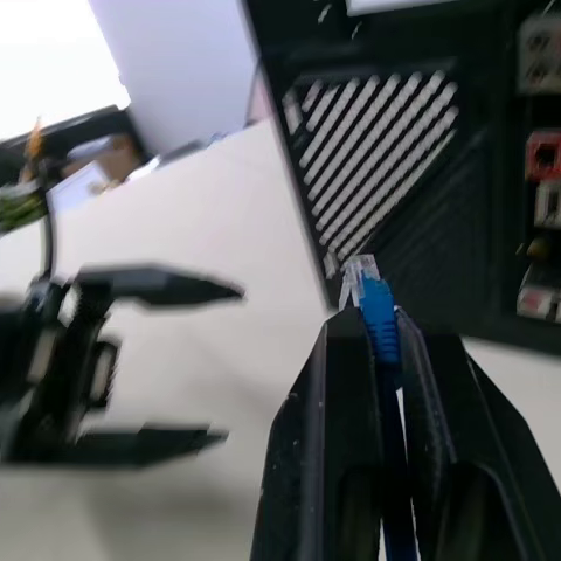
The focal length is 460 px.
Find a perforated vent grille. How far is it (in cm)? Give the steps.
Position in the image: (367, 134)
Endpoints: (368, 76), (378, 222)
Size in pixels = √((378 - 368)² + (222 - 76)²) = 146 px
Actual size ≈ 7.9 cm
Distance from the camera = focal length · actual size / size in pixels = 460 · 7.9 / 146 = 24.9 cm
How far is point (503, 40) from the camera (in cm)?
17.6
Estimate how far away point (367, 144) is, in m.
0.23
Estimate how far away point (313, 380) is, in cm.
7.2
